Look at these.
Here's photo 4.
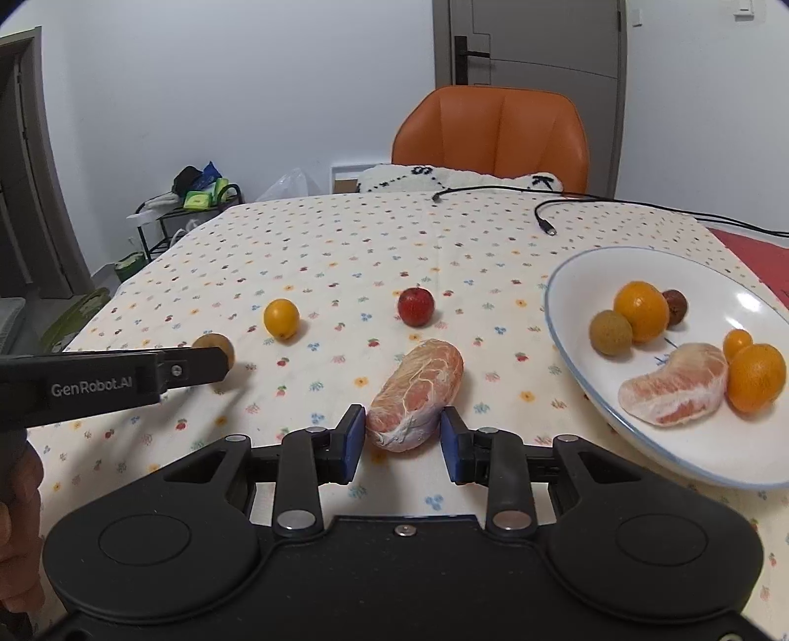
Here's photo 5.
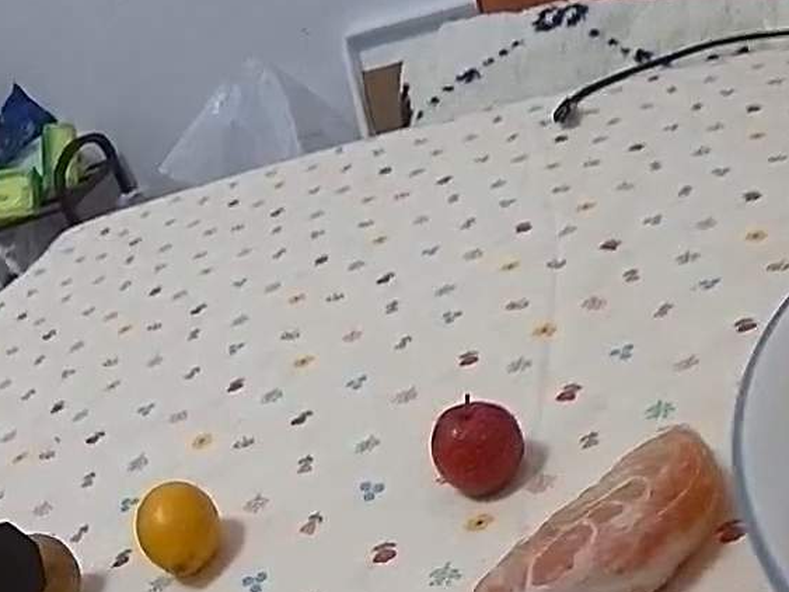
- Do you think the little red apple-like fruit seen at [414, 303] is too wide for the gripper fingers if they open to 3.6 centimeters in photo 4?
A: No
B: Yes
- A
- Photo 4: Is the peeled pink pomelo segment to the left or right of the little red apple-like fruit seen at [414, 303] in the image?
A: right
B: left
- A
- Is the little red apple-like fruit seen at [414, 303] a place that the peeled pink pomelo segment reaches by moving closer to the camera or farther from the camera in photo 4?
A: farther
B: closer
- A
